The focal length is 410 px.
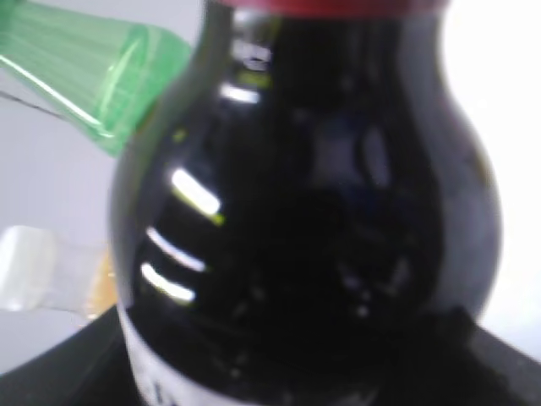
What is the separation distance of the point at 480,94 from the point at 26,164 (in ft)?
1.22

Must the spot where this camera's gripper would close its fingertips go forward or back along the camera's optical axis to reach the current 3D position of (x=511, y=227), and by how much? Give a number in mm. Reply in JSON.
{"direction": "forward", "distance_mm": 83}

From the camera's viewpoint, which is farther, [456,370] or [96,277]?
[96,277]

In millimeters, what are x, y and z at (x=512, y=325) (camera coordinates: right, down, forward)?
(108, 60, 188)

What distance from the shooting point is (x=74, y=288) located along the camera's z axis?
21.4cm

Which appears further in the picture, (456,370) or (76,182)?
(76,182)

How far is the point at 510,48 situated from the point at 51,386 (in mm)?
263

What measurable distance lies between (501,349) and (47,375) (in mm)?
80

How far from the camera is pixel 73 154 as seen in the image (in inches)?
15.59

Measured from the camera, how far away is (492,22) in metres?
0.25

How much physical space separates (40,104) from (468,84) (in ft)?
1.13

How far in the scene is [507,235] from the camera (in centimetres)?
20.3

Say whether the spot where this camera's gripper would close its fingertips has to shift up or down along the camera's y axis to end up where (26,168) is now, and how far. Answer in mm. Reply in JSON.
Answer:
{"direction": "up", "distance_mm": 53}

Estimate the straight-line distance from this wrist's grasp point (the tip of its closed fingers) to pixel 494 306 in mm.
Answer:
129

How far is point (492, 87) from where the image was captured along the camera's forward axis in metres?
0.24

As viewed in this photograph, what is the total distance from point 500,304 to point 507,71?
0.13 meters

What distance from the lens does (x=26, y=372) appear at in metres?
0.07

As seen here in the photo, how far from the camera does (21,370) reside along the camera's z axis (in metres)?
0.07

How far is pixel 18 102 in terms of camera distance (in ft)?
1.18

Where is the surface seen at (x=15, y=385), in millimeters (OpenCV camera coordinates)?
(-40, 30, 65)

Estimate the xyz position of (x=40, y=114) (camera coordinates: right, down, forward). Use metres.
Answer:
(-0.206, -0.068, 0.371)

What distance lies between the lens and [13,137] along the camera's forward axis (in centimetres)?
36.7

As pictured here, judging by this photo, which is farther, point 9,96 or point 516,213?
point 9,96

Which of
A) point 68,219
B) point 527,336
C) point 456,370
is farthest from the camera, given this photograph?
point 68,219

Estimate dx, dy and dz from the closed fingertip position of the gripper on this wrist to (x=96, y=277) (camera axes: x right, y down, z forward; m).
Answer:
(-0.096, 0.014, 0.101)

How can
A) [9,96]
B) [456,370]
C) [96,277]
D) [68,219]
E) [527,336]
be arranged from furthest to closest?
1. [68,219]
2. [9,96]
3. [96,277]
4. [527,336]
5. [456,370]
